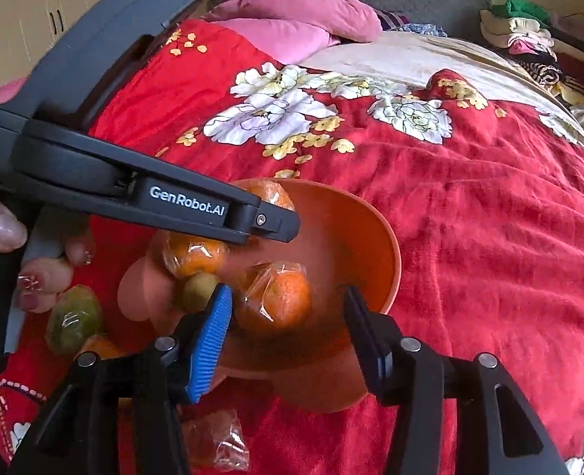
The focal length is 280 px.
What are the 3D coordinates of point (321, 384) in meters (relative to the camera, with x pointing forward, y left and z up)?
(0.099, -0.012, -0.059)

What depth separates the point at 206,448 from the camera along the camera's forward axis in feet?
0.289

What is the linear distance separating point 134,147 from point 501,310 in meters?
0.417

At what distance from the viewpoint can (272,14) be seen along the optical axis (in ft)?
2.013

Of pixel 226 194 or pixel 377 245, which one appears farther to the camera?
pixel 377 245

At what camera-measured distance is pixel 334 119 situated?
0.285 m

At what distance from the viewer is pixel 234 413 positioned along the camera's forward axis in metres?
0.104

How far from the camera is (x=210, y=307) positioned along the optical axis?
99mm

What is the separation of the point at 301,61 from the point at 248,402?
0.707 m

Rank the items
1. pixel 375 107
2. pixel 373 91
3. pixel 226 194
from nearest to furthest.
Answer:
pixel 226 194 < pixel 375 107 < pixel 373 91

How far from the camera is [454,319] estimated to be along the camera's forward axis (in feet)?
0.406

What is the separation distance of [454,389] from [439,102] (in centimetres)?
33.6

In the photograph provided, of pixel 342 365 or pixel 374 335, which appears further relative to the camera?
pixel 342 365

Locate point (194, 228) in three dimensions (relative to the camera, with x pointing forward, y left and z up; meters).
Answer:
(0.083, 0.031, 0.003)

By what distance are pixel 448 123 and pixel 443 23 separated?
1703 millimetres

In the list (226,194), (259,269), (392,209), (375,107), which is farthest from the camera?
(375,107)

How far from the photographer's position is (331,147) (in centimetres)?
23.6

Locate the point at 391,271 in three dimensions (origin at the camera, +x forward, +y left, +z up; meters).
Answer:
(0.132, -0.050, -0.018)

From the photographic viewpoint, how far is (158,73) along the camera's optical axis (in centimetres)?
32.9

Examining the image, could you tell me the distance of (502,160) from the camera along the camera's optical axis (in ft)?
0.706

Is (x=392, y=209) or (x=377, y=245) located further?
(x=392, y=209)

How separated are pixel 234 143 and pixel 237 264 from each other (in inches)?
6.09

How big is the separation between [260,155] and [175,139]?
127 mm
